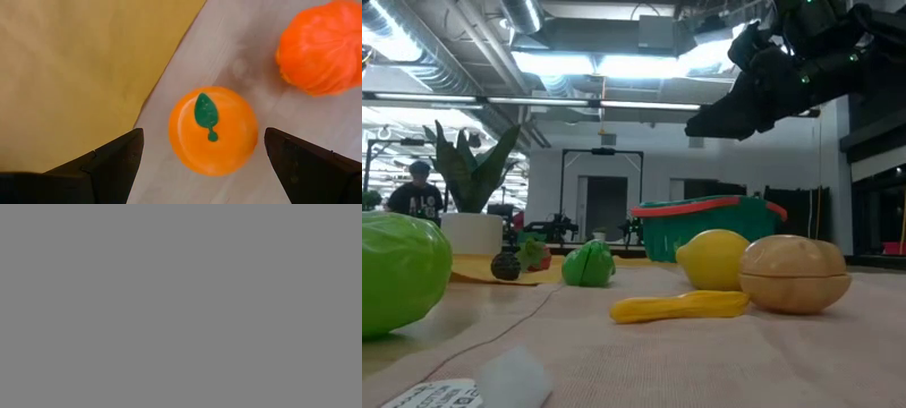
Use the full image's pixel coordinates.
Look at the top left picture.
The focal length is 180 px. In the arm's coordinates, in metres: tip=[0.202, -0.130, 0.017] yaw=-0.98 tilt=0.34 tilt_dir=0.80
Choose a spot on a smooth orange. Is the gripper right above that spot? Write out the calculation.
Smooth orange: at (212, 137)
Where the gripper would land: (199, 136)
Offset right in the image ≈ 0.006 m
Offset up in the image ≈ 0.003 m
Image right, in the arm's axes = (cos(yaw), sin(yaw)) = (cos(-0.98), sin(-0.98)) = (0.557, -0.830)
Image up, in the arm's axes = (-sin(yaw), cos(yaw)) = (0.830, 0.557)
Move = offset right · image right + offset up · image up = 0.006 · (0.557, -0.830) + 0.003 · (0.830, 0.557) = (0.006, -0.003) m
Target = tip + move = (0.202, -0.130) + (0.006, -0.003) = (0.208, -0.133) m
Distance to move = √(0.006² + (-0.003)²) = 0.007 m
Lined up (within 0.02 m)? 0.007 < 0.02, so yes
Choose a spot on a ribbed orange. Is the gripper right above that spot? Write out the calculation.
Ribbed orange: at (322, 45)
Where the gripper would land: (199, 136)
Offset right in the image ≈ 0.060 m
Offset up in the image ≈ 0.049 m
Image right, in the arm's axes = (cos(yaw), sin(yaw)) = (cos(-0.98), sin(-0.98)) = (0.557, -0.830)
Image up, in the arm's axes = (-sin(yaw), cos(yaw)) = (0.830, 0.557)
Move = offset right · image right + offset up · image up = 0.060 · (0.557, -0.830) + 0.049 · (0.830, 0.557) = (0.074, -0.023) m
Target = tip + move = (0.202, -0.130) + (0.074, -0.023) = (0.276, -0.153) m
Distance to move = √(0.074² + (-0.023)²) = 0.077 m
Lined up (within 0.02 m)? 0.077 ≥ 0.02, so no
